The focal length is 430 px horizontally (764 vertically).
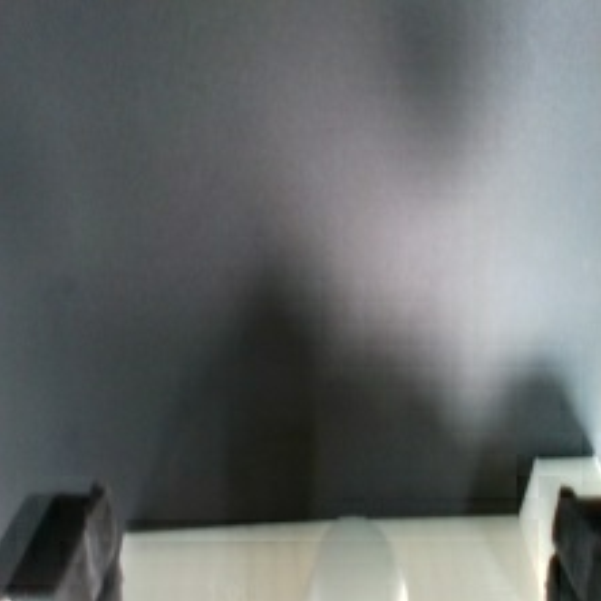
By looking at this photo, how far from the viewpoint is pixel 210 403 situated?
0.113m

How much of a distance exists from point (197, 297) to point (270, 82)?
0.112 feet

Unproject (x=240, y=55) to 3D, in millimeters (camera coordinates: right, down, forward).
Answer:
(-12, -27, 84)

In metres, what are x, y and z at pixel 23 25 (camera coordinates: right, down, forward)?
(-0.051, -0.028, 0.079)

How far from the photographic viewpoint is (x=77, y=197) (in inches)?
3.57

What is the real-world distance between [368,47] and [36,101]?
65mm

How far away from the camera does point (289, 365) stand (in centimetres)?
11.1

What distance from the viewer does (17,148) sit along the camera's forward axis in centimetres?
8.6

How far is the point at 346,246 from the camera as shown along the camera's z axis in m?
0.100

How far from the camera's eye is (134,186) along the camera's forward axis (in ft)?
0.298

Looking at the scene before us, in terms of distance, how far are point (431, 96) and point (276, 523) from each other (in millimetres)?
82

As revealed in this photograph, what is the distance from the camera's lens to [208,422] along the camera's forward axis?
0.377 feet

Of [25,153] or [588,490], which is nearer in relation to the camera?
[25,153]

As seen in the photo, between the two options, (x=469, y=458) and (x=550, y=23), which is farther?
(x=469, y=458)

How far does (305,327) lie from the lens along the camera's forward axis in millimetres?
107

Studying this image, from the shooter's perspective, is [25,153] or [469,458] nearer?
[25,153]

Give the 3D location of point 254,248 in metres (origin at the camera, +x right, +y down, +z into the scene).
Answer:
(-0.011, -0.007, 0.098)

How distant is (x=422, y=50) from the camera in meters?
0.086

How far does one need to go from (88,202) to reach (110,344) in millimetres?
21

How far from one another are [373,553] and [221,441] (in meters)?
0.045

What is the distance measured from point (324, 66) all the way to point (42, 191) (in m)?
0.060
